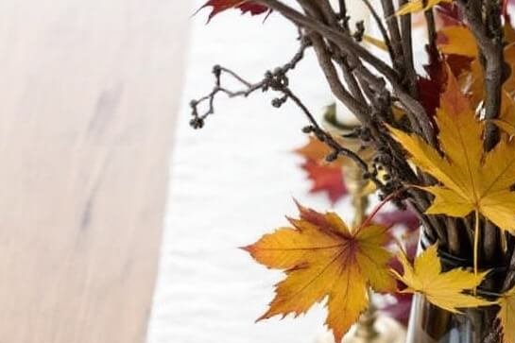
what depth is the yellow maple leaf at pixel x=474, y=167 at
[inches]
About 47.4 in
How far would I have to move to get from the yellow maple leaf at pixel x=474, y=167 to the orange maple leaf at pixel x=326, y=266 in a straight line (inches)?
About 4.1 in
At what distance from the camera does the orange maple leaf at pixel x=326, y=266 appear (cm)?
About 126.0 cm
